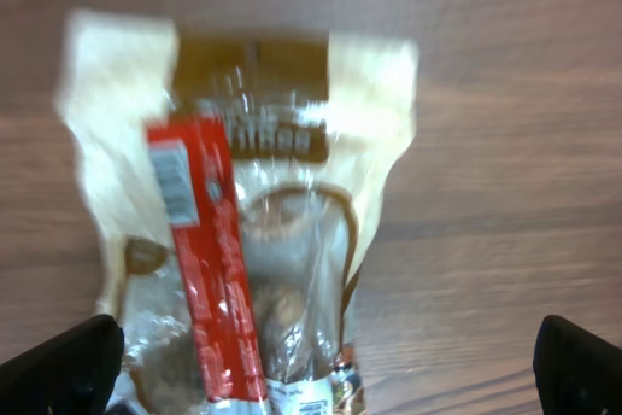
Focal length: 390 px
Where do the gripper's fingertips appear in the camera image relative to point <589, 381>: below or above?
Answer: above
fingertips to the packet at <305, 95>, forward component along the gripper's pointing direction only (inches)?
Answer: roughly 4.4 inches
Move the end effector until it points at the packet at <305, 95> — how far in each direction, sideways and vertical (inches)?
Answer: 0.3 inches left, 1.4 inches up
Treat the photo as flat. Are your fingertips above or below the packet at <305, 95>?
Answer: below
